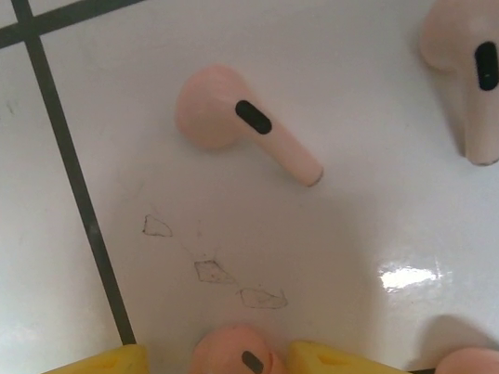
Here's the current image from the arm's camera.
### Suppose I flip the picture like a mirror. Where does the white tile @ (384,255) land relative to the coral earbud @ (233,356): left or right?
Left

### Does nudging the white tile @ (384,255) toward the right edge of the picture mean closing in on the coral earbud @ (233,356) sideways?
No

